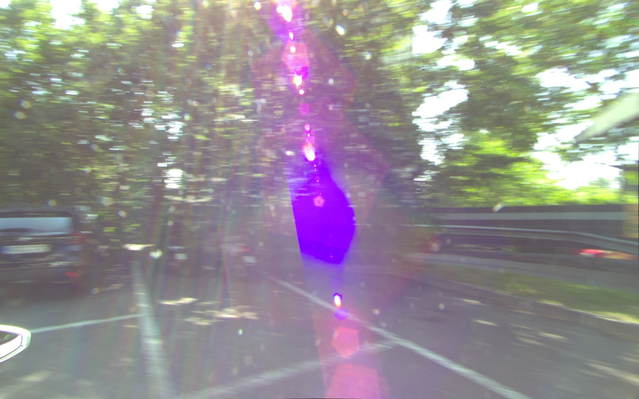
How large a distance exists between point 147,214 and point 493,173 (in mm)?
8747

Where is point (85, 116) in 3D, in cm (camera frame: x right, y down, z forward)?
(-505, -184, 702)

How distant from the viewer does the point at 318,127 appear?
229 inches

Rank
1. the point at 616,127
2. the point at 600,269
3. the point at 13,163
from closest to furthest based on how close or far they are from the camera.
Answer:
the point at 616,127, the point at 600,269, the point at 13,163

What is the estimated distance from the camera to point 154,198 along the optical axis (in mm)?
9161

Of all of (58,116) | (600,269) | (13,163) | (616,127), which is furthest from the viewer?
(13,163)

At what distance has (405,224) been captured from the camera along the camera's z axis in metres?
7.63

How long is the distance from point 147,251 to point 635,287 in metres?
11.5

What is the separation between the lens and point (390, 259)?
7.80m

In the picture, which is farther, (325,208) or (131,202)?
(131,202)

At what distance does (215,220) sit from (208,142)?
196 cm

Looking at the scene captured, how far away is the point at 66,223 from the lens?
5.59 metres

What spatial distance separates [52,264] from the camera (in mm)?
5099

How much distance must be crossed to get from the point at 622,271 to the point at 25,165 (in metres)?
16.1

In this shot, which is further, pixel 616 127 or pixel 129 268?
pixel 129 268

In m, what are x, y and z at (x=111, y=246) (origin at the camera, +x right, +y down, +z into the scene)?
(-5.19, 1.00, 8.17)

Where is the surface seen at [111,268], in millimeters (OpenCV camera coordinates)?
(-4941, 1436, 7755)

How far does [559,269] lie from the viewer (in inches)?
321

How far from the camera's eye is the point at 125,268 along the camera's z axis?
25.5 feet

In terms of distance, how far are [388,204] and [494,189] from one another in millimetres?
2305

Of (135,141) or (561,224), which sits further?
(561,224)

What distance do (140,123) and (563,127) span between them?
569 inches

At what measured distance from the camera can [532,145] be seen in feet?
35.4
